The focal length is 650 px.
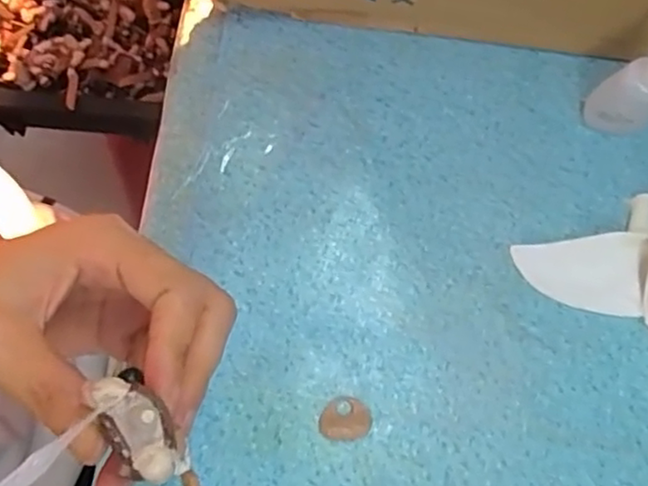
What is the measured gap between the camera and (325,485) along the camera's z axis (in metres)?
0.31

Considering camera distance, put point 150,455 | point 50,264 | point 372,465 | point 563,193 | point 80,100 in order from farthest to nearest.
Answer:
point 80,100, point 563,193, point 372,465, point 50,264, point 150,455

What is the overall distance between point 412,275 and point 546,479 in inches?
4.56

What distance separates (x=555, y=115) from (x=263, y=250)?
0.18 m

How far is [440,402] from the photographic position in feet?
1.05

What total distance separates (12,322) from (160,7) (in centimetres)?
46.8

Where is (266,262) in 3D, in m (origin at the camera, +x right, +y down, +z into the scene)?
(-0.029, 0.010, 0.332)

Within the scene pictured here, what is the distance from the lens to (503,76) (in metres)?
0.37

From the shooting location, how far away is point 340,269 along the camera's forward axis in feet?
1.09

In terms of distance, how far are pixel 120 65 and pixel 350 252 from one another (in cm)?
39.0

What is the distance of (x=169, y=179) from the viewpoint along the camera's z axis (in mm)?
342

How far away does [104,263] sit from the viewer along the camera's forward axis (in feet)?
0.71

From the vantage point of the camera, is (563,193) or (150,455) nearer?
(150,455)

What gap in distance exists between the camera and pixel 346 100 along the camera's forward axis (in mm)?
357

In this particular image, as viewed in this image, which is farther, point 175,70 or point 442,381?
point 175,70

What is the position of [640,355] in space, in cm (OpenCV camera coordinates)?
(16.1, 5.7, 32.8)

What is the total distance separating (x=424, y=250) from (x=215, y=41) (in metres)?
0.17

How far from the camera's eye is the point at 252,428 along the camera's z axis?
1.024 feet

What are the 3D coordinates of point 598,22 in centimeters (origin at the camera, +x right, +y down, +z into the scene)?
(14.7, -11.8, 33.9)

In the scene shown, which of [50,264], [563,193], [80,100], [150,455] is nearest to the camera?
[150,455]

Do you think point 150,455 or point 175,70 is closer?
point 150,455

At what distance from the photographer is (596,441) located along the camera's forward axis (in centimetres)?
31.6

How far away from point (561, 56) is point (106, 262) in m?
0.29
